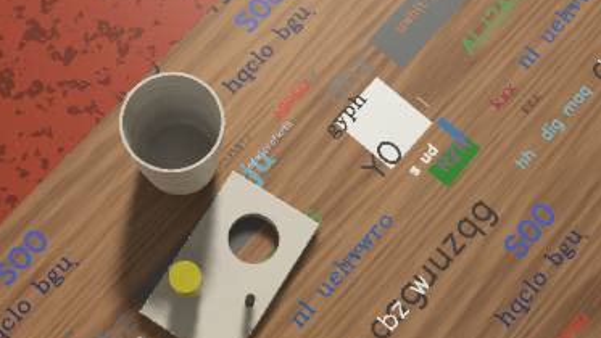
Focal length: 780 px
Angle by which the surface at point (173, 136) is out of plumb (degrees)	89
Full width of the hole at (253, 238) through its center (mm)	27
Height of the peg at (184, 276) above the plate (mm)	30
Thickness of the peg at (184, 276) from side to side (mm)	16
